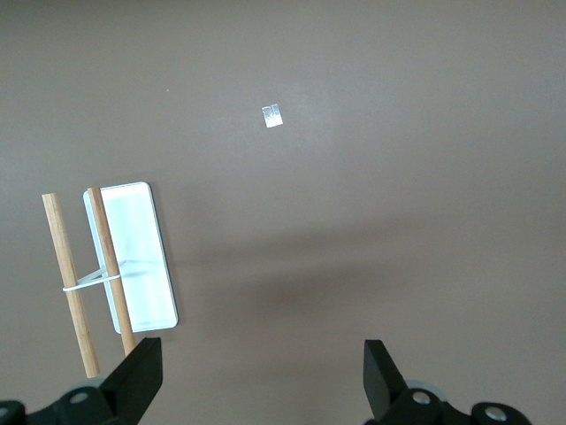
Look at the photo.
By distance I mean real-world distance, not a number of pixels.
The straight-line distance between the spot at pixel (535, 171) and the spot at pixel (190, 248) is 53.7 centimetres.
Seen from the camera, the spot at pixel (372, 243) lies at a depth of 53.0 centimetres.
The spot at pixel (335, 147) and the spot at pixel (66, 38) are 43.0 centimetres apart.
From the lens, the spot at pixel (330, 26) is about 48.7 centimetres away.
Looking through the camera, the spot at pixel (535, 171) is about 50.5 centimetres away.
